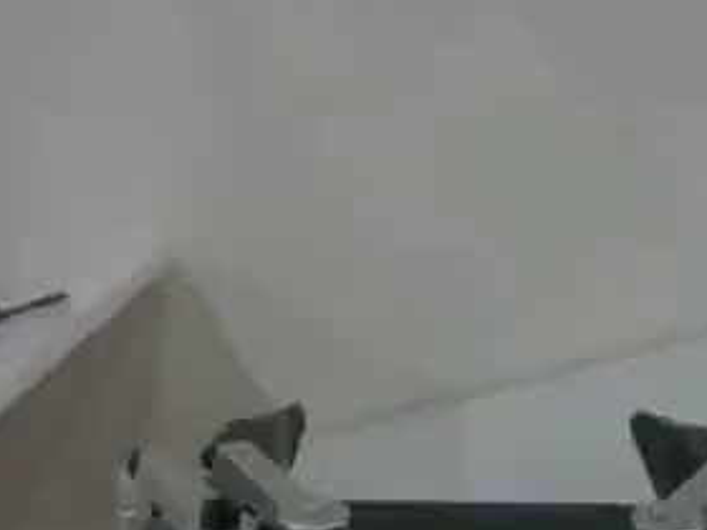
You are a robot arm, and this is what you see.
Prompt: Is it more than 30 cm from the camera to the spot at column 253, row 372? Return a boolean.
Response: True

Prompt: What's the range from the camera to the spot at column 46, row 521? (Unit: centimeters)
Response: 84.3 cm, roughly.

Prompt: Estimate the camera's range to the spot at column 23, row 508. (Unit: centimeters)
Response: Depth: 84.3 cm.

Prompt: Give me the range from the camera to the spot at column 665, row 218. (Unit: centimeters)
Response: About 67.6 cm.

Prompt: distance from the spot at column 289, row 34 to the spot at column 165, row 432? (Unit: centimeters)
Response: About 38.3 cm, straight-line.

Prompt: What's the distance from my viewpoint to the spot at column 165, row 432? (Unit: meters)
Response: It's roughly 0.800 m from the lens.

